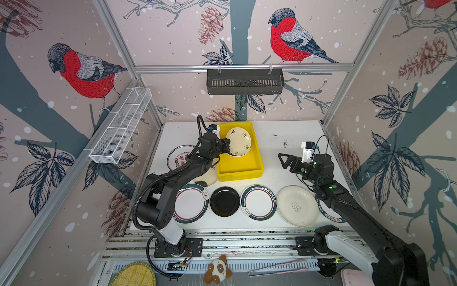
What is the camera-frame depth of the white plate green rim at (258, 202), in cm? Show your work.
Physical size ≈ 17.5 cm
Edge pixels: (242, 194), (274, 210)
Apparent size = √((274 − 242)² + (210 − 194)²) = 36 px
Focal length ≈ 170 px
Depth = focal length × physical size / apparent size = 170 × 17.5 / 36 = 82.6 cm
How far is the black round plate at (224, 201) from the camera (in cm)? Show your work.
Physical size ≈ 15.0 cm
Edge pixels: (216, 189), (233, 213)
Apparent size = √((233 − 216)² + (213 − 189)²) = 29 px
Depth = focal length × physical size / apparent size = 170 × 15.0 / 29 = 87.9 cm
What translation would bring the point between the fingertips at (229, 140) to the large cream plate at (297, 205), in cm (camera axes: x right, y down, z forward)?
34.4, 32.2, -5.1
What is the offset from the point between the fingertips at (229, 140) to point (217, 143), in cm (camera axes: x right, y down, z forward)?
-5.3, 1.5, -10.4
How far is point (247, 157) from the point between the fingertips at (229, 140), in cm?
20.5
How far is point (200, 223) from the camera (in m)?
0.81
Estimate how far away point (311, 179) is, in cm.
66.5
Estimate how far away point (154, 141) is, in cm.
121.9
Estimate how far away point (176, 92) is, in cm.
110.9
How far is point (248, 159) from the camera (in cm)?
103.7
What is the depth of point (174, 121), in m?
1.29
